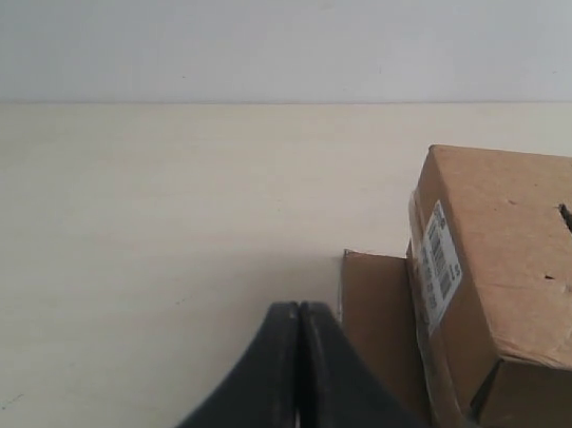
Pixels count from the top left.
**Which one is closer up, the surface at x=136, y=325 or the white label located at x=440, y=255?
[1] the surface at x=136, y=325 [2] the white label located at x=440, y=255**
2

